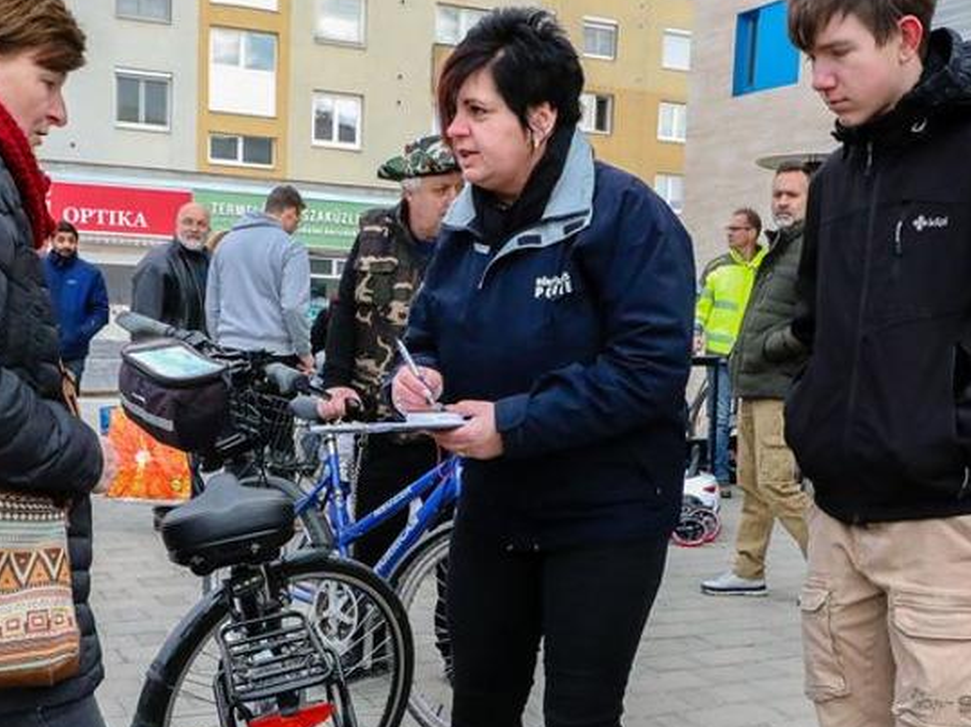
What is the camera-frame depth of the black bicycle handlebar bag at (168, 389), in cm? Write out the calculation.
Opposite edges: (176, 337), (176, 449)
Real size across the view ≈ 20.1 cm
Size in the image = 449 − 337 = 112 px
Focal length ≈ 1160 px
Depth = focal length × real size ÷ size in the image = 1160 × 20.1 ÷ 112 = 208.2 cm
